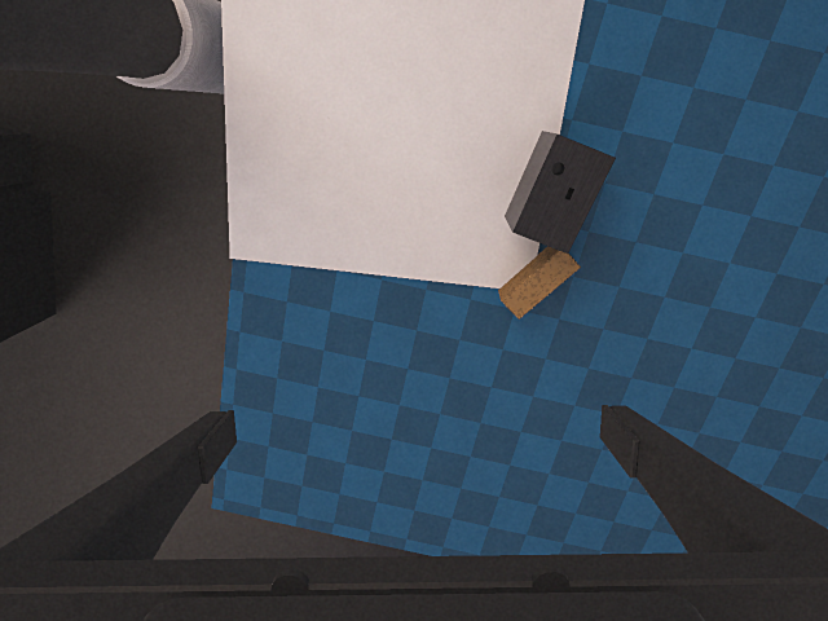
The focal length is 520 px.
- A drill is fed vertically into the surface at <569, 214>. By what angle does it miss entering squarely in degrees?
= 0
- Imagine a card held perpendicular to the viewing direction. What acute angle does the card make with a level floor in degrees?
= 21
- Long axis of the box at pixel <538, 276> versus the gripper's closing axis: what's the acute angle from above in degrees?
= 44
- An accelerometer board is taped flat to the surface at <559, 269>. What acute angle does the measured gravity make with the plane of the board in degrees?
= 90
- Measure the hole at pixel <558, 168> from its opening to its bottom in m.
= 0.012
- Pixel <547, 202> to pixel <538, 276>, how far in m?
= 0.081
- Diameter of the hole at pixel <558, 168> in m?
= 0.009
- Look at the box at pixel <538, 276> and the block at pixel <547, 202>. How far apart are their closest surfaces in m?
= 0.005
